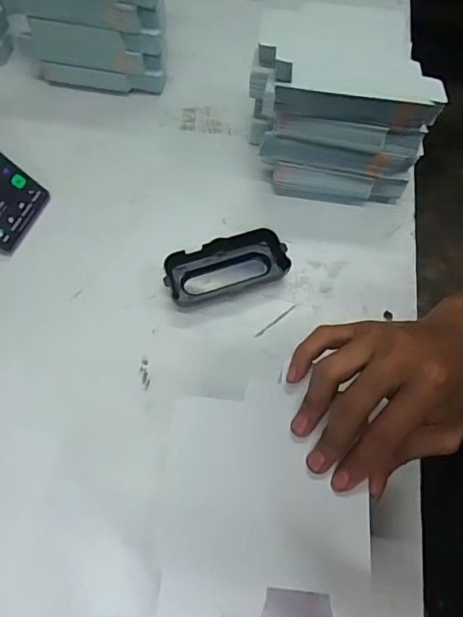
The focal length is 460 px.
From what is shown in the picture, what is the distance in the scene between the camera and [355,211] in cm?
47.4

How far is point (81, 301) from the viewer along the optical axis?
1.396 feet

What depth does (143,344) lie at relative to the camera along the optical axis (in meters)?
0.407

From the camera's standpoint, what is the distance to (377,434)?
27.0 cm

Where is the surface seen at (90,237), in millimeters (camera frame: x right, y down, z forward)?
(-137, -70, 454)

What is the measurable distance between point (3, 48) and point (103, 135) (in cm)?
16.9

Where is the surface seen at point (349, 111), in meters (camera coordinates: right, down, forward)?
(0.098, -0.165, 0.375)

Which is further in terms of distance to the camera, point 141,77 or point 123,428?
point 141,77

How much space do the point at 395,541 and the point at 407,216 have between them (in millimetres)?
301

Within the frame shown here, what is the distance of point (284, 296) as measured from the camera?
1.413 ft

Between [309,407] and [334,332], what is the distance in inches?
1.99

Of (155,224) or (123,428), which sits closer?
(123,428)

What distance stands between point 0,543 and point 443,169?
5.134 feet

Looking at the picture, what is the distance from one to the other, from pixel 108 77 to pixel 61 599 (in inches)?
19.28

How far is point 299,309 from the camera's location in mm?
428

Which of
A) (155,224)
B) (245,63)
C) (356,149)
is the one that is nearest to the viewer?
(356,149)

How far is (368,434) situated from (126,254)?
283 mm

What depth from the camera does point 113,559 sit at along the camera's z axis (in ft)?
1.130

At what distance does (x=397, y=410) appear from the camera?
0.266m

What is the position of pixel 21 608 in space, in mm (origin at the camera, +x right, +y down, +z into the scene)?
(-141, 201, 327)

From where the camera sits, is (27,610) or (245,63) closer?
(27,610)

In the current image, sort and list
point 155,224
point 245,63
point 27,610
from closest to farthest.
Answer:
1. point 27,610
2. point 155,224
3. point 245,63

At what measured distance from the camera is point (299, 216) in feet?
1.534
